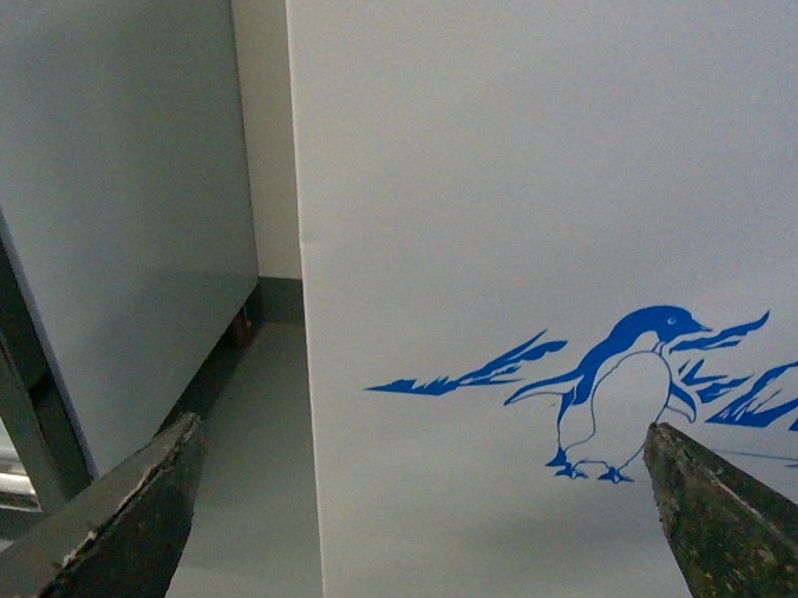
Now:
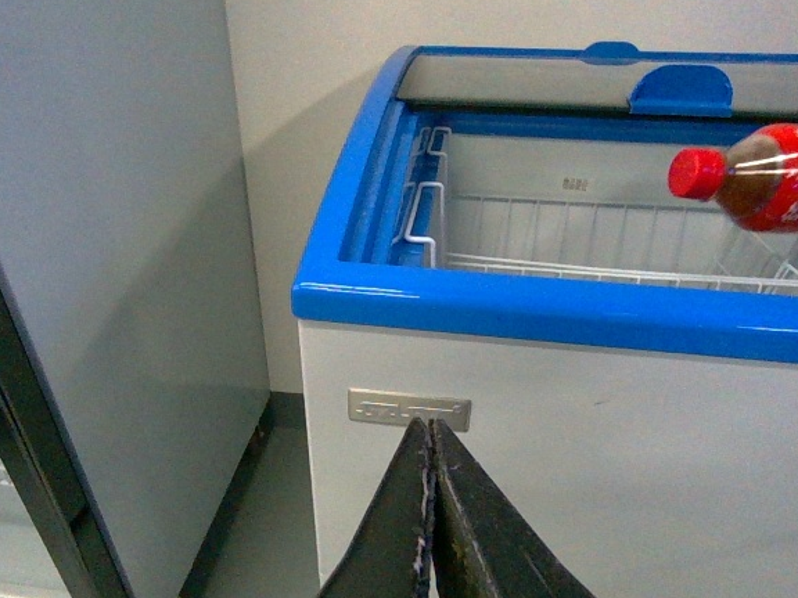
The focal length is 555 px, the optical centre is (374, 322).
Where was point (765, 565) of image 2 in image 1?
hidden
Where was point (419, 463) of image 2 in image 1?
on the gripper
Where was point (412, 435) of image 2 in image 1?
on the gripper
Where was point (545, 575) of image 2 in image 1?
on the gripper
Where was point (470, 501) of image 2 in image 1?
on the gripper
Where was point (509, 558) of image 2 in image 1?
on the gripper
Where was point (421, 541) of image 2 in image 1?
on the gripper
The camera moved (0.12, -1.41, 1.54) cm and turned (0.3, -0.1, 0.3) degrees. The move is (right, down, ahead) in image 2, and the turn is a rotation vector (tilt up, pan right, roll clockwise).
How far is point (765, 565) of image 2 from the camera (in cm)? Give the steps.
Match in image 1: hidden, so can't triangulate
Depth by eye ≈ 35.5 cm
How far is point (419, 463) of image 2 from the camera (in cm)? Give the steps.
Match in image 1: it moves with the camera, so can't triangulate
Depth by eye ≈ 8.4 cm
